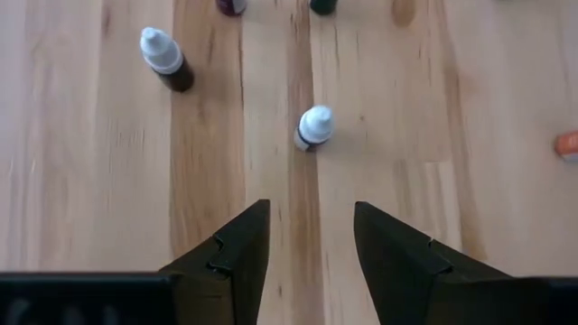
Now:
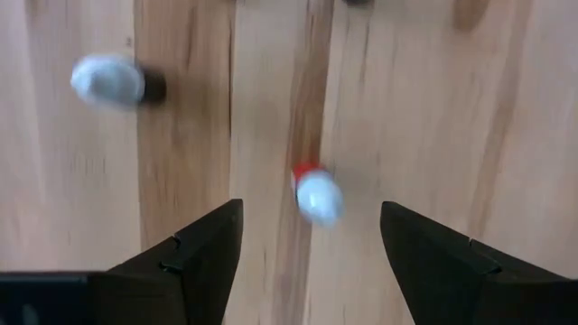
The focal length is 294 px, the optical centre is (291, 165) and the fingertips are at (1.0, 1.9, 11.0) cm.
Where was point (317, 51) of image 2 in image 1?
[302, 46]
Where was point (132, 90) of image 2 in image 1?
[175, 56]
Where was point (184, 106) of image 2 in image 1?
[207, 90]
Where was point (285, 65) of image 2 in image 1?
[280, 57]
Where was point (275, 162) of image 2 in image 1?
[280, 123]
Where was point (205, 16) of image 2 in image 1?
[221, 31]
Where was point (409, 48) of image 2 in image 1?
[367, 39]
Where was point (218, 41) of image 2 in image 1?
[230, 47]
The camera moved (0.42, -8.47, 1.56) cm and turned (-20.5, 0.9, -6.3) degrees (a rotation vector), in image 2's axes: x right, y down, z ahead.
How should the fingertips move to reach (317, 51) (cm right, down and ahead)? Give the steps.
Same point in image 1: (302, 46)
Lens distortion: small
With the camera's turn undone = (302, 46) rotated by (20.5, -0.9, 6.3) degrees = (323, -102)
Disparity in y = -102 − 51 = -153 px
Pixels from centre = -102 − 165 = -267 px
Depth = (focal length × move down − pixels from centre × move ahead) ÷ disparity = (294 × (-8.47) − (-267) × 1.56) ÷ (-153) = (-2490.18 − (-416.52)) ÷ (-153) = -2073.66 ÷ (-153) = 13.6 cm
Right of the camera = (x − centre x) × depth ÷ focal length = (317 − 291) × 13.6 ÷ 294 = 1.2 cm
Down from the camera = (y − centre y) × depth ÷ focal length = (51 − 165) × 13.6 ÷ 294 = -5.3 cm
From the fingertips = (right, down, depth) − fingertips = (1.2, -5.3, 13.6) − (1.0, 1.9, 11.0) = (0.2, -7.2, 2.6) cm
Between the fingers? no
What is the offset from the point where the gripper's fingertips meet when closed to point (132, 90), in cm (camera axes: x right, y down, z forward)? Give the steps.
Same point in image 1: (175, 56)
Lens distortion: small
With the camera's turn undone = (175, 56) rotated by (20.5, -0.9, 6.3) degrees = (162, -108)
Disparity in y = -108 − 90 = -198 px
Pixels from centre = -108 − 165 = -273 px
Depth = (focal length × move down − pixels from centre × move ahead) ÷ disparity = (294 × (-8.47) − (-273) × 1.56) ÷ (-198) = (-2490.18 − (-425.88)) ÷ (-198) = -2064.3 ÷ (-198) = 10.4 cm
Right of the camera = (x − centre x) × depth ÷ focal length = (132 − 291) × 10.4 ÷ 294 = -5.6 cm
Down from the camera = (y − centre y) × depth ÷ focal length = (90 − 165) × 10.4 ÷ 294 = -2.7 cm
From the fingertips = (right, down, depth) − fingertips = (-5.6, -2.7, 10.4) − (1.0, 1.9, 11.0) = (-6.6, -4.6, -0.6) cm
Between the fingers? no
